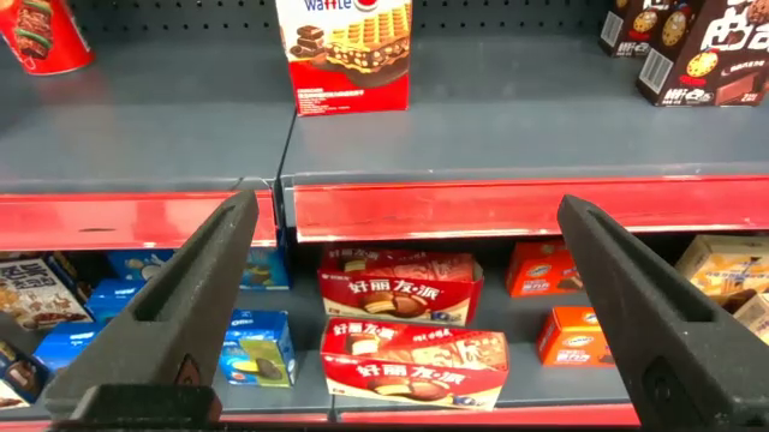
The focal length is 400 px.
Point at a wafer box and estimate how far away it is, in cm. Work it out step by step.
Position in the image: (345, 54)
Edges: (287, 57), (409, 57)
Span in the image = 409 - 287 = 122 px
Actual span ≈ 9.0 cm
Distance = focal length × actual span / span in the image = 400 × 9.0 / 122 = 29.5 cm
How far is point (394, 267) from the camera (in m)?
0.566
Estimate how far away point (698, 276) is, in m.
0.557
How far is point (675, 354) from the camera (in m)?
0.073
